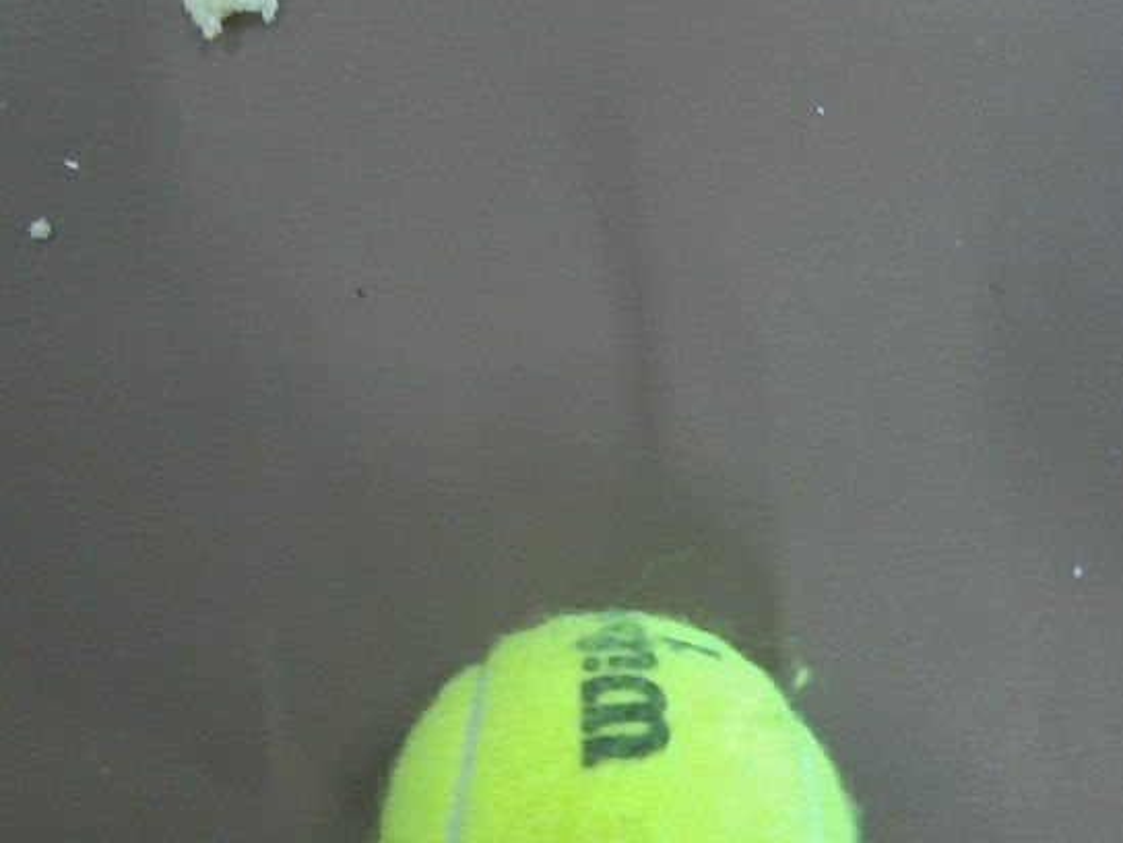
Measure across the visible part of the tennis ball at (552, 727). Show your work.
Actual size ≈ 5.5 cm
Opposite edges: (415, 727), (806, 727)
Size in the image = 806 - 415 = 391 px
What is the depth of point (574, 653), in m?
0.134
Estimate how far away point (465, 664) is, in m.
0.172
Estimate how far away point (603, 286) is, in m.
0.174
